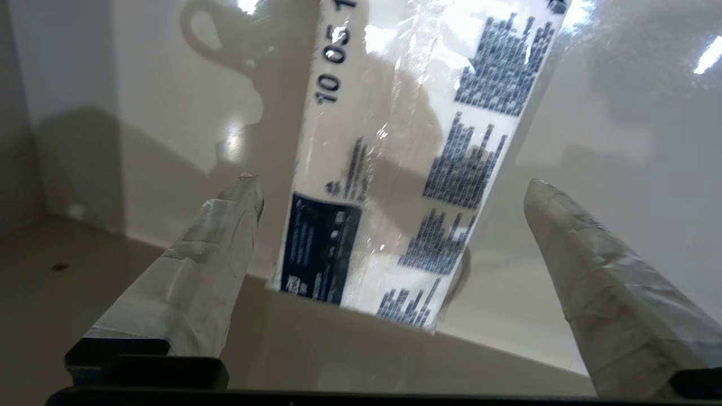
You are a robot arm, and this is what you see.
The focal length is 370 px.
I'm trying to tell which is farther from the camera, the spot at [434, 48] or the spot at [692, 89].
The spot at [692, 89].

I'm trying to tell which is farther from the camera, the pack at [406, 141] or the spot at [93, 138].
The spot at [93, 138].

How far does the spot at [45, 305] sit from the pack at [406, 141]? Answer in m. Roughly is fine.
0.23 metres.

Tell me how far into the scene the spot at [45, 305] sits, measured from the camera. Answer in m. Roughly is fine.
0.21 metres.

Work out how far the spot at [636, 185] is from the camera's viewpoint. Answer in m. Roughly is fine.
0.22 metres.

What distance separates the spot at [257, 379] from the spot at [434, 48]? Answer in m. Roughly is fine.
0.20 metres.

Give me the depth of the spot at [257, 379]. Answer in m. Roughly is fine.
0.21 metres.

